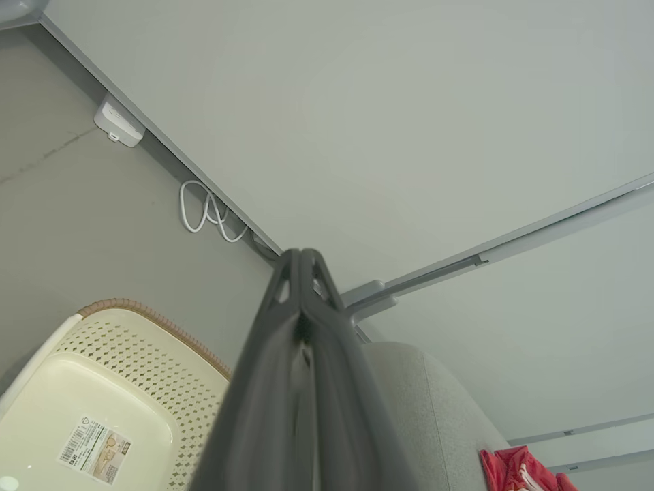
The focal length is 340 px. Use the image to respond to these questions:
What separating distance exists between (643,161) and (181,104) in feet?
3.081

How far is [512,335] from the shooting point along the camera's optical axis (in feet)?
3.430

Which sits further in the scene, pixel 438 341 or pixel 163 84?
pixel 438 341

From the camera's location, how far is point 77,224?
1.730ft

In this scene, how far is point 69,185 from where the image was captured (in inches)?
21.36

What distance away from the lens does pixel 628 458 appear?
120.6 cm

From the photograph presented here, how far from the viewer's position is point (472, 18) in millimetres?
533

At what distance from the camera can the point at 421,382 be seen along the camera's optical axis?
61.4 centimetres

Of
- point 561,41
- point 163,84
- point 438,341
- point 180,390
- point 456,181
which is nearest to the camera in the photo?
point 180,390

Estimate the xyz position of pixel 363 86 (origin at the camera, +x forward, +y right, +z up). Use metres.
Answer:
(0.607, 0.068, 0.293)

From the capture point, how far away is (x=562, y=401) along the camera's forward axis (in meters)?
1.255

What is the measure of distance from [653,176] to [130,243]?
1.053 meters

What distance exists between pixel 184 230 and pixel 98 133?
258 mm

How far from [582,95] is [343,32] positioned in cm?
44.9

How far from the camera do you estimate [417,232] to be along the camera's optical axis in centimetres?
82.4

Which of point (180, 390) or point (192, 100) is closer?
point (180, 390)

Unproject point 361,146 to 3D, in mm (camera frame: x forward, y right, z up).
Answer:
(684, 72, 204)

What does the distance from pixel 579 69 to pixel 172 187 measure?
32.74 inches

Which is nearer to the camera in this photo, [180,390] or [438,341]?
[180,390]

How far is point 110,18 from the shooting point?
1.777 ft

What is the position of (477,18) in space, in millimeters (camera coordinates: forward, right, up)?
(532, 247, 369)

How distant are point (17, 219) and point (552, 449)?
1.871m

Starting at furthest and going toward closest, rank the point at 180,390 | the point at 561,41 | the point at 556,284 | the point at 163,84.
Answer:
1. the point at 556,284
2. the point at 163,84
3. the point at 561,41
4. the point at 180,390
